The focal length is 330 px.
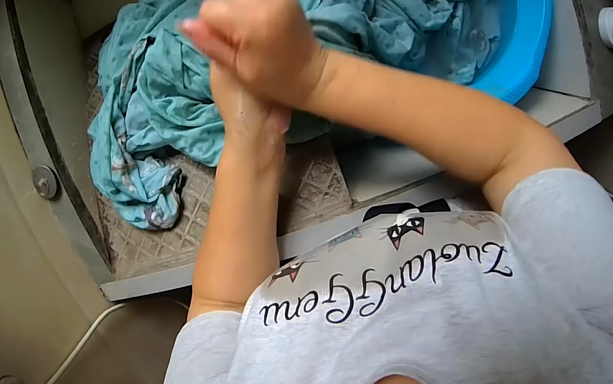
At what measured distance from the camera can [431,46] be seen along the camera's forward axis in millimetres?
419

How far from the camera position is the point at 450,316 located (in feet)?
0.55

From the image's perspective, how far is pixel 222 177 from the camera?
0.29m

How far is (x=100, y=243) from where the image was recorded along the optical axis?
1.276 ft

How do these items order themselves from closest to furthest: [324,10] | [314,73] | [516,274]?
[516,274] → [314,73] → [324,10]

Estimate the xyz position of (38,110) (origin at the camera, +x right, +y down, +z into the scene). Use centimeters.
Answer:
(-34.3, -9.3, 31.2)

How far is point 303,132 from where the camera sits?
0.36 meters

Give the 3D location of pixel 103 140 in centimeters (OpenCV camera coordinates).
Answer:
(-23.9, -5.5, 33.5)

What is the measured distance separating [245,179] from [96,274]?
0.942 feet

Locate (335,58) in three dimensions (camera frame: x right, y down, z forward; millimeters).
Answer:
(24, -104, 245)

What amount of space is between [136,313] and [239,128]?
41.4cm

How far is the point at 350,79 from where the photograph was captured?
0.790ft

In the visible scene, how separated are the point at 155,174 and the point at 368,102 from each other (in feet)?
0.88

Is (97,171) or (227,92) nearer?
(227,92)

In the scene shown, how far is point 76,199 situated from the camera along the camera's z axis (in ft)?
1.20

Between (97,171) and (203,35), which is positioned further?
(97,171)

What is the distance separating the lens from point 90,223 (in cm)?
38.1

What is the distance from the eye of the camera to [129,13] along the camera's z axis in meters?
0.34

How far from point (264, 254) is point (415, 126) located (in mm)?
184

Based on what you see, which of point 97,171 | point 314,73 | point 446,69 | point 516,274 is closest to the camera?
point 516,274

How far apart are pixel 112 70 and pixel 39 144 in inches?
5.44

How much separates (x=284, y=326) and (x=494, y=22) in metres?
0.47

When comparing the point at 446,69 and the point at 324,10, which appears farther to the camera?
the point at 446,69
